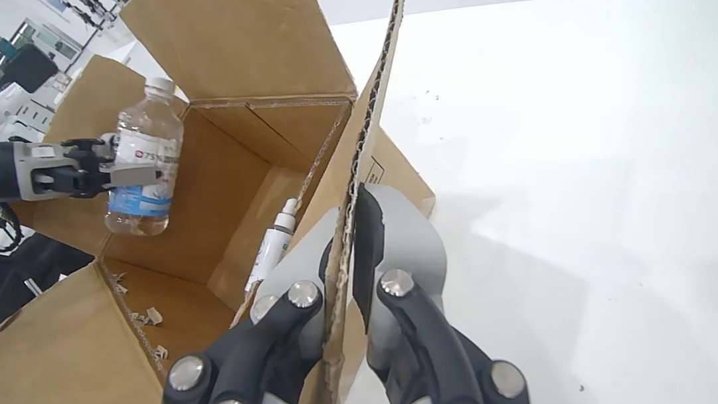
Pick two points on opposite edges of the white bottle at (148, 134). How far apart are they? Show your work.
Real size ≈ 17.2 cm
Edge pixels: (135, 234), (157, 77)
Size in the image = √((157 - 135)² + (234 - 77)²) = 159 px
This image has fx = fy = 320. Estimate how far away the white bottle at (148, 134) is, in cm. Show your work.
Depth = focal length × real size / size in the image = 320 × 17.2 / 159 = 34.6 cm
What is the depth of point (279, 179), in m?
0.476
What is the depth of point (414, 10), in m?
1.529
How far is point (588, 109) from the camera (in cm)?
28.6
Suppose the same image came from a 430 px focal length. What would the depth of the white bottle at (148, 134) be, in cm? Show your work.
Depth = focal length × real size / size in the image = 430 × 17.2 / 159 = 46.5 cm
